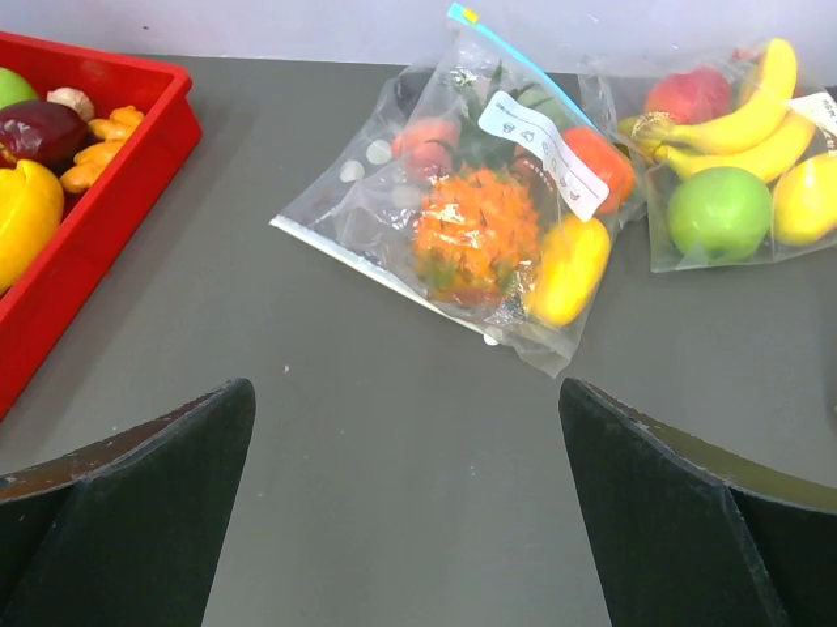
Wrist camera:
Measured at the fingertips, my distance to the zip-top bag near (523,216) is 0.257 metres.
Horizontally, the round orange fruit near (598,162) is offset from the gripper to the right.
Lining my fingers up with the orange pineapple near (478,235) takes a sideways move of 0.046 metres to the right.
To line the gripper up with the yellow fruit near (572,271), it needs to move 0.124 metres to the right.
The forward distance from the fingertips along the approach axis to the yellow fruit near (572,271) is 0.204 metres.
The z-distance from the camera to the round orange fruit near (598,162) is 0.415 metres.
